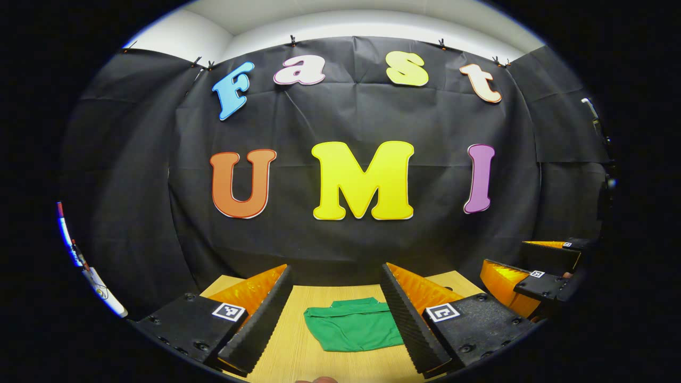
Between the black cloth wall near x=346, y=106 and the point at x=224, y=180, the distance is 57.4 centimeters.
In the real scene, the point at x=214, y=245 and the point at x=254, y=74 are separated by 89.4 centimeters, point to point.
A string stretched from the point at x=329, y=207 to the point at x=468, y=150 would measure 63.5 centimeters.
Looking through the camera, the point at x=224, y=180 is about 56.8 centimeters away.
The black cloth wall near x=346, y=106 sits 55.9 centimeters from the camera.
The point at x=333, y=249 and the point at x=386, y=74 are 83.1 centimeters apart.
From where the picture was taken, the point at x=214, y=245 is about 57.1 centimeters away.
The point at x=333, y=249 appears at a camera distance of 59.3 centimeters.
